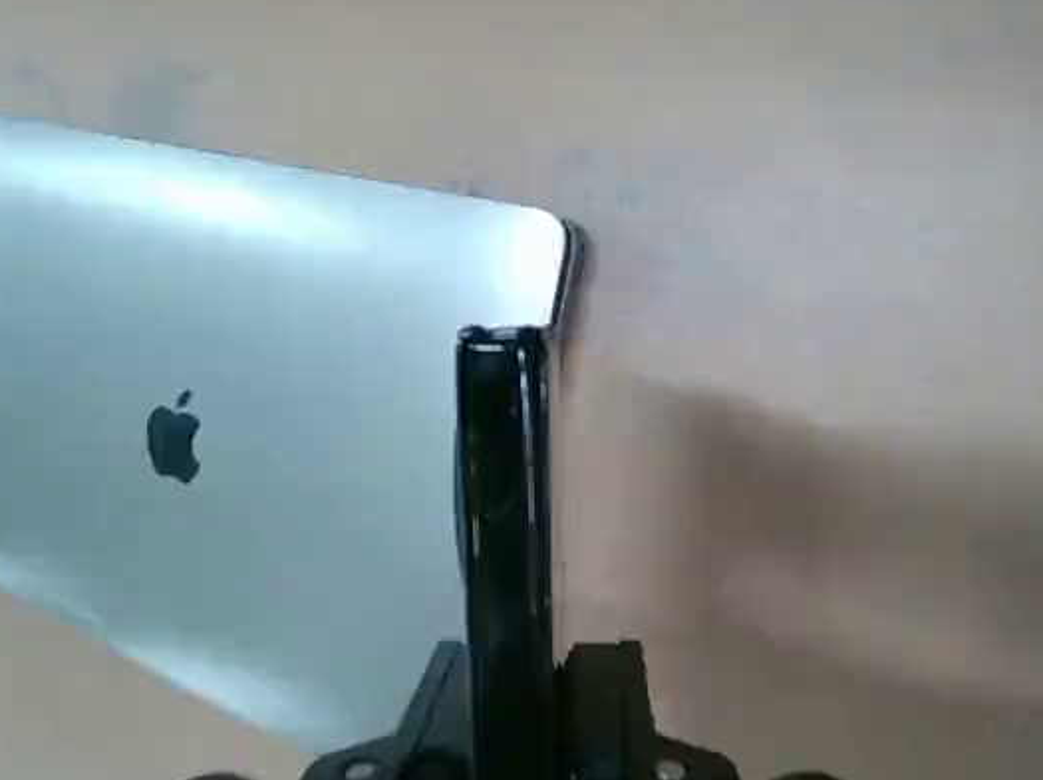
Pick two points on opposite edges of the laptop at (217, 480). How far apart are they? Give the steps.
True span ≈ 21.1 cm
Opposite edges: (182, 685), (273, 165)
Span in the image = √((273 - 182)² + (685 - 165)²) = 528 px
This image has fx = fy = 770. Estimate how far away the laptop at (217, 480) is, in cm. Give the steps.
Depth = focal length · true span / span in the image = 770 · 21.1 / 528 = 30.8 cm
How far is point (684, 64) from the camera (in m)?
0.218
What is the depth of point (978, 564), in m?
0.200
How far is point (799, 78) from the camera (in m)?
0.206
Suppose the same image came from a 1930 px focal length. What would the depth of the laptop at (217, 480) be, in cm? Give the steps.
Depth = focal length · true span / span in the image = 1930 · 21.1 / 528 = 77.1 cm
